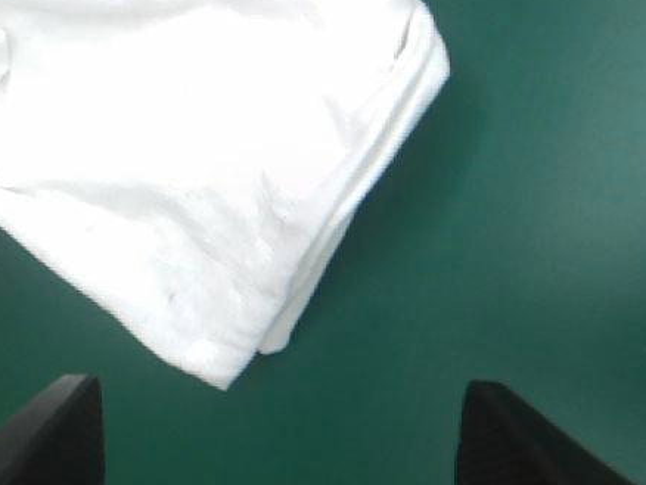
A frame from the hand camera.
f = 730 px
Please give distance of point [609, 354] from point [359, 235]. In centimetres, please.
8.4cm
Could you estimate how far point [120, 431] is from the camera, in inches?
11.5in
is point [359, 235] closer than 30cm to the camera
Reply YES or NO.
YES
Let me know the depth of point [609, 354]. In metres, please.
0.214m
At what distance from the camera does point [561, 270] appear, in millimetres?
220mm
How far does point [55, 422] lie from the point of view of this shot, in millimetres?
97mm
